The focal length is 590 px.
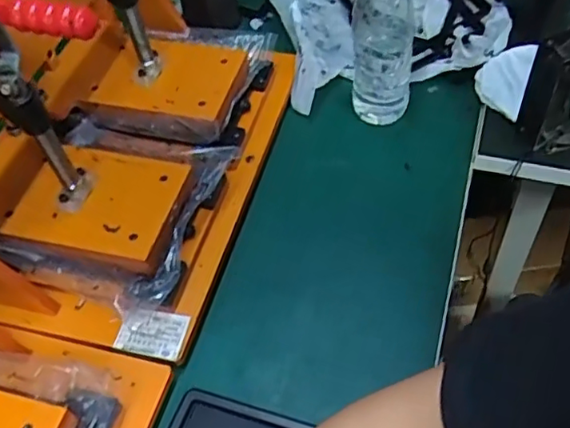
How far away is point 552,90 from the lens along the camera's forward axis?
20.83 inches

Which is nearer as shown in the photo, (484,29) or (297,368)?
(297,368)

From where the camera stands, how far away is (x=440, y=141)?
593mm

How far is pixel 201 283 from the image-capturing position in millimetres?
509

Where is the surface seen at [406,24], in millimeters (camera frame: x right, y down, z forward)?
(121, -188, 579)

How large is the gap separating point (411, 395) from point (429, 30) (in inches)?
19.10

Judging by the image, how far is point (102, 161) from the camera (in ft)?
1.80

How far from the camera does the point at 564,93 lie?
52.5 cm

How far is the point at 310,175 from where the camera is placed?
61.0 cm

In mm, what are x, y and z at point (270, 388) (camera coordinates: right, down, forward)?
(-11, 139, 470)

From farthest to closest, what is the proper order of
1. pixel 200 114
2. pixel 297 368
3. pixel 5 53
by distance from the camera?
pixel 200 114 → pixel 297 368 → pixel 5 53

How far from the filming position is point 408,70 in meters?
0.64

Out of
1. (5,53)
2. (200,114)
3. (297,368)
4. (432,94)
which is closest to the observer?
(5,53)

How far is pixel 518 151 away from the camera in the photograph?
0.56 metres

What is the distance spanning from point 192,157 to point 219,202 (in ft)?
0.16

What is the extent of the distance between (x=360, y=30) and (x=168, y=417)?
14.91 inches

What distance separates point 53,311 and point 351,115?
34.8 cm

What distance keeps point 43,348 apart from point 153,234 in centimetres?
12.5

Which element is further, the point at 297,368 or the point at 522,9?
the point at 522,9

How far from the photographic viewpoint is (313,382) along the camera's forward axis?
463 millimetres

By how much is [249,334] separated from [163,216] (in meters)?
0.12

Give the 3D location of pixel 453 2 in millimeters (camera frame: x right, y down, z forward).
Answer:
(189, -238, 653)

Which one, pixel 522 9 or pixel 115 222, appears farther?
pixel 522 9
